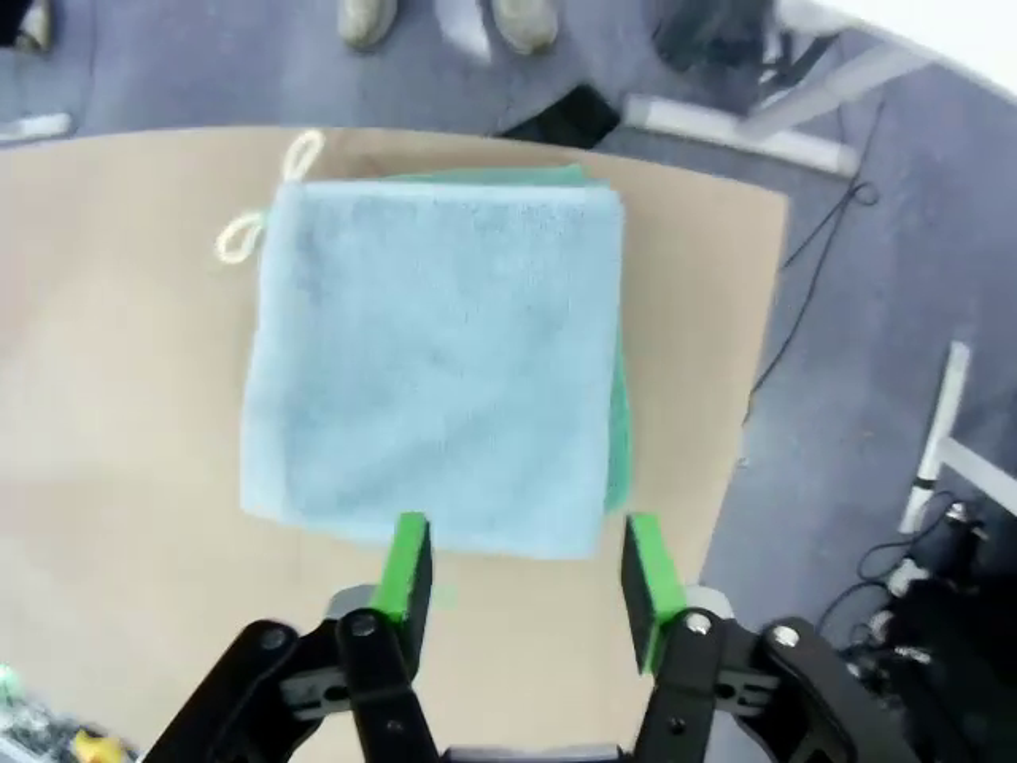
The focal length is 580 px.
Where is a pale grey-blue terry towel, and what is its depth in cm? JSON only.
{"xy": [433, 356], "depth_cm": 28.0}
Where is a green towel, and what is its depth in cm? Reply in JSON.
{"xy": [499, 175], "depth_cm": 27.7}
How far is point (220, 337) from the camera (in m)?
0.324
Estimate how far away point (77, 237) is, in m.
0.314
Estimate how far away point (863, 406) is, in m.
1.167
